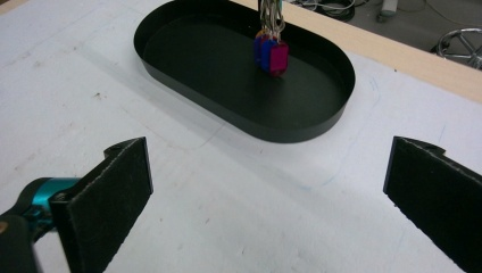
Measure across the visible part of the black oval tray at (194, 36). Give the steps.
Actual size ~ 29.5 cm
Edges: (140, 23), (342, 110)
Size in the image = sqrt((342 - 140)**2 + (110 - 23)**2) = 220 px
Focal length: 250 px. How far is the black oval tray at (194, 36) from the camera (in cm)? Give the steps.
Distance from the camera = focal length * actual size / size in the image = 250 * 29.5 / 220 = 33.5 cm
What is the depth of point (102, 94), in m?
0.317
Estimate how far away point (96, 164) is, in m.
0.267
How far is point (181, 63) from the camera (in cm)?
33.7
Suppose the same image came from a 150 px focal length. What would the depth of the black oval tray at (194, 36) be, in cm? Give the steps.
Distance from the camera = focal length * actual size / size in the image = 150 * 29.5 / 220 = 20.1 cm
